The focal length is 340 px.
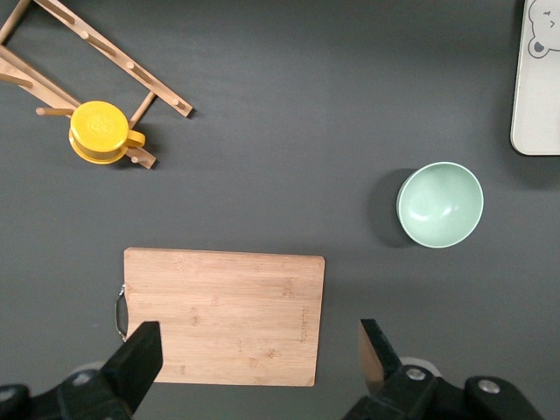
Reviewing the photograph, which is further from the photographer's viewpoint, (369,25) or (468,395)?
(369,25)

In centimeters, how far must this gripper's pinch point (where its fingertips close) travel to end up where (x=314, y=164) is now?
42.2

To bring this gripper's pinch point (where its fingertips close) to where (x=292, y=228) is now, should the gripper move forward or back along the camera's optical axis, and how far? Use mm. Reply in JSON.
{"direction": "forward", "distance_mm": 407}

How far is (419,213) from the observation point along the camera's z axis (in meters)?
0.568

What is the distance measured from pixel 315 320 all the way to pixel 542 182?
0.458m

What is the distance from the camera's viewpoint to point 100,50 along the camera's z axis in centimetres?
47.0

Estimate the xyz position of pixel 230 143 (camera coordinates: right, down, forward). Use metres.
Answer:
(-0.084, -0.112, 0.545)

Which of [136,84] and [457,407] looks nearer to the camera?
[457,407]

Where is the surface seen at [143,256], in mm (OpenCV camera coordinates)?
(-229, 71, 554)

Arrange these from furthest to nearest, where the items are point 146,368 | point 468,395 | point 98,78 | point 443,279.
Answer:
1. point 443,279
2. point 98,78
3. point 146,368
4. point 468,395

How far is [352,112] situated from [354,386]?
48.8 centimetres

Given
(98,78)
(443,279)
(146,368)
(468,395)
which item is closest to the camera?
(468,395)

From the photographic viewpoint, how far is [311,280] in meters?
0.573

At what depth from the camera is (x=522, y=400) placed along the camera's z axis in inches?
3.64

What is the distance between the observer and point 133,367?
0.403ft

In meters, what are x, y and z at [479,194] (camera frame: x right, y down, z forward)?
(0.306, -0.029, 0.523)

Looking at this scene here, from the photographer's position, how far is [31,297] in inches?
22.33

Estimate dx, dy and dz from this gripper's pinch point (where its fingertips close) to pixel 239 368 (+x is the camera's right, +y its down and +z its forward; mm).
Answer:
(-66, 211, 429)

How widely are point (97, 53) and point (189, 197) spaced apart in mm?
257

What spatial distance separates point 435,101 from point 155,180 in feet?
1.554

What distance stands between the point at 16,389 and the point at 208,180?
0.467 metres

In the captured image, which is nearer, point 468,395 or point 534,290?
point 468,395

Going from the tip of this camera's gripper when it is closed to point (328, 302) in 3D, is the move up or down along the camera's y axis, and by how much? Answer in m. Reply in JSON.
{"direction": "down", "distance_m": 0.093}

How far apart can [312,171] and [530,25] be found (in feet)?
1.357

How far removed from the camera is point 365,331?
0.139 metres

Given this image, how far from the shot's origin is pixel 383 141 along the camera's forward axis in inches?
21.88

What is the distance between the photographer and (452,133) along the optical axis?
0.559m
